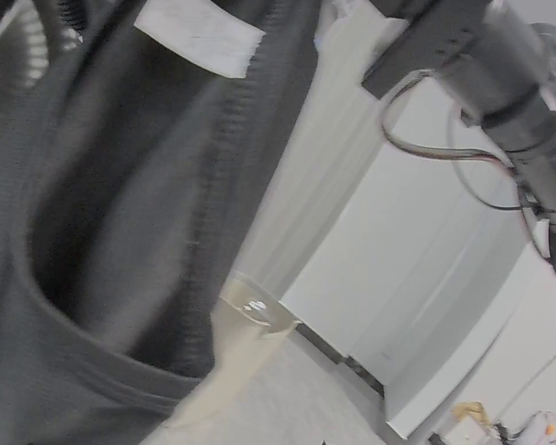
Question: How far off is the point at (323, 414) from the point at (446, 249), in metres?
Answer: about 1.65 meters

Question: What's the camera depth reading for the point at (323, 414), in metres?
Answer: about 1.23 meters

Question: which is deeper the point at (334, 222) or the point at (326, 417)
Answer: the point at (334, 222)

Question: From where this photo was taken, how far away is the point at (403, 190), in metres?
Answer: about 2.44 meters

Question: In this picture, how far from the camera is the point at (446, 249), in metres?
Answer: about 2.30 meters

